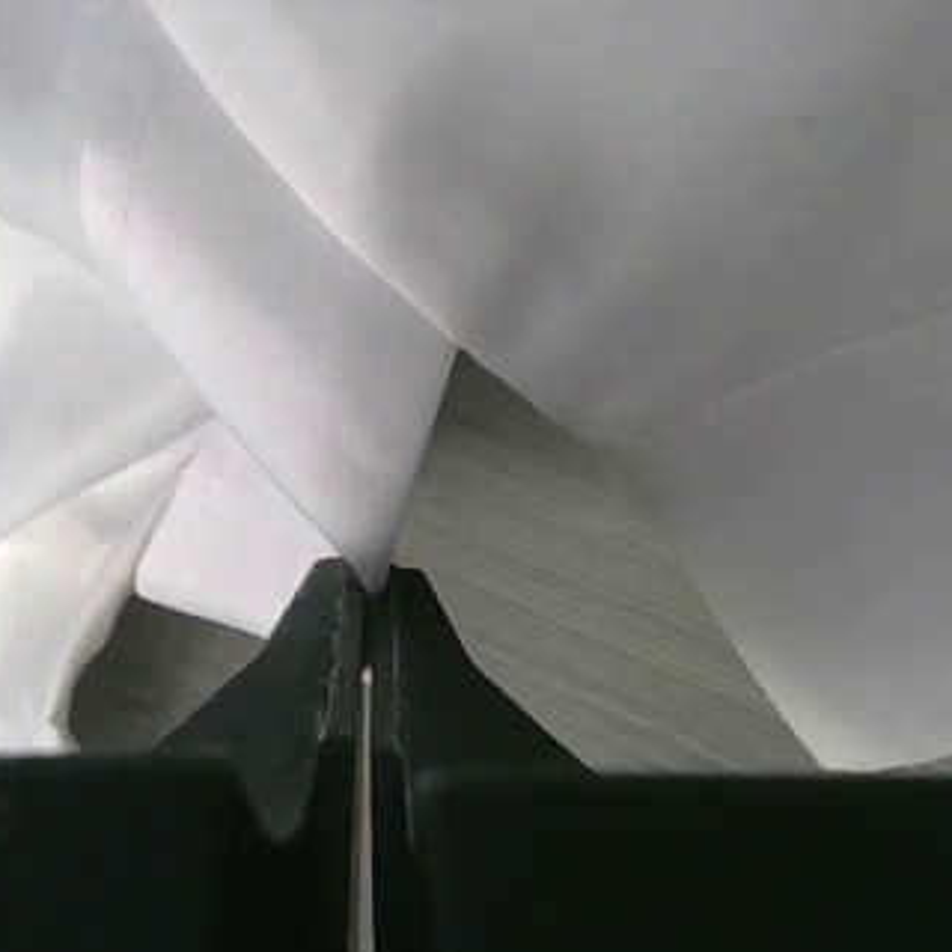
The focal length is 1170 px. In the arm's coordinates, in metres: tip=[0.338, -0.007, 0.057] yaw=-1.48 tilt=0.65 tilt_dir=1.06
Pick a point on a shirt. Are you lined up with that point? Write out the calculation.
Shirt: pixel (328, 420)
Where the gripper would land if lowered straight down: (538, 435)
Gap right in the image ≈ -0.015 m
Gap up in the image ≈ 0.015 m
Image right, in the arm's axes = (cos(yaw), sin(yaw)) = (cos(-1.48), sin(-1.48)) = (0.091, -0.996)
Image up, in the arm's axes = (-sin(yaw), cos(yaw)) = (0.996, 0.091)
Move = gap right * image right + gap up * image up = -0.015 * (0.091, -0.996) + 0.015 * (0.996, 0.091) = (0.014, 0.016) m
New position = tip + move = (0.338, -0.007) + (0.014, 0.016) = (0.352, 0.009) m
Length of the move = sqrt(0.014^2 + 0.016^2) = 0.021 m
Lined up (within 0.02 m)? 0.021 >= 0.02, so no
